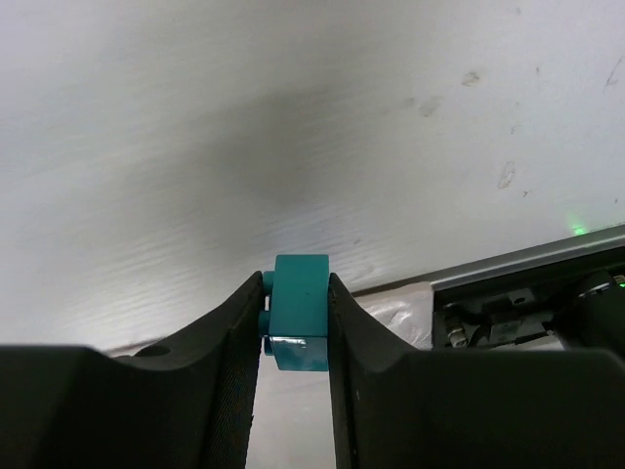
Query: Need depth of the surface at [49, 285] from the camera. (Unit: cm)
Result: 16.9 centimeters
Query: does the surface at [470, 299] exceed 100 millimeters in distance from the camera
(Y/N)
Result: Y
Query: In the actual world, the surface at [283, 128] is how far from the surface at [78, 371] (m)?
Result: 0.104 meters
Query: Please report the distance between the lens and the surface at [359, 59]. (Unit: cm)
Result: 11.1 centimeters
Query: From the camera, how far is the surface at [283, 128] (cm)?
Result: 12.5 centimeters
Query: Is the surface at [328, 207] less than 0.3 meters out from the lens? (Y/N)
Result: Y
